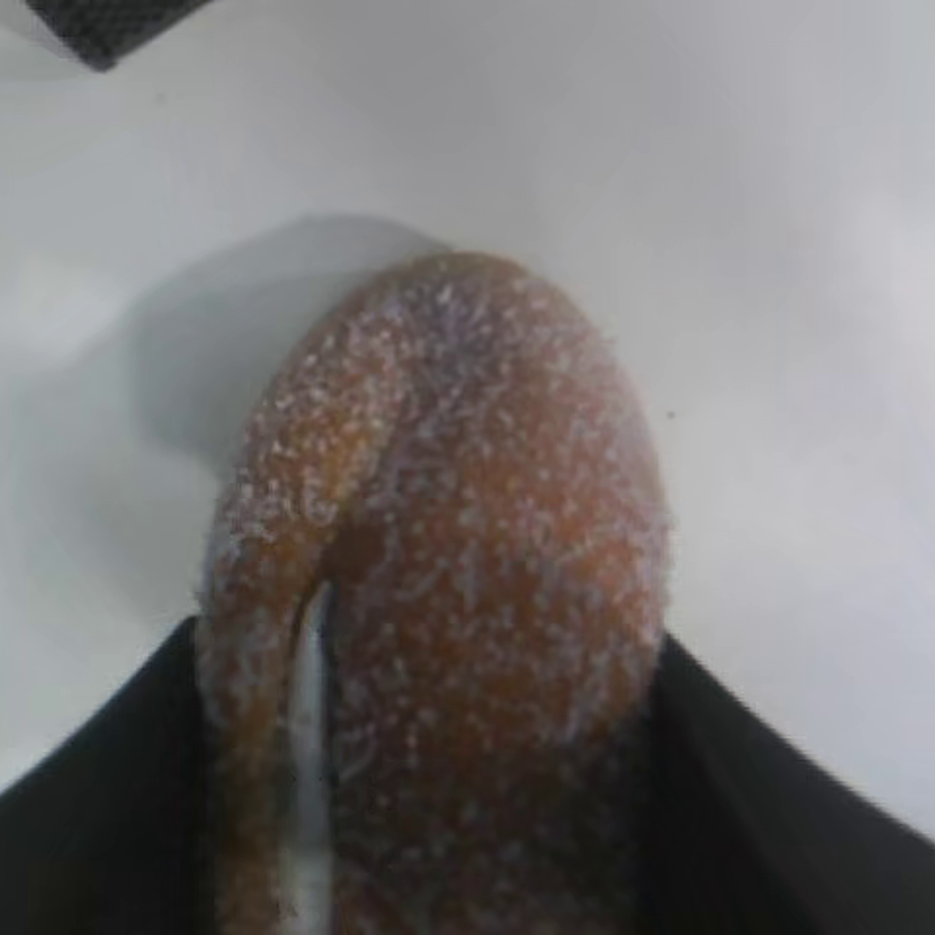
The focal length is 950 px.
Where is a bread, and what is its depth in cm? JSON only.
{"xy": [447, 462], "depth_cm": 9.1}
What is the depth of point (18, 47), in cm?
12.9
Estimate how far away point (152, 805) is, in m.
0.082
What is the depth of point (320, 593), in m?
0.089
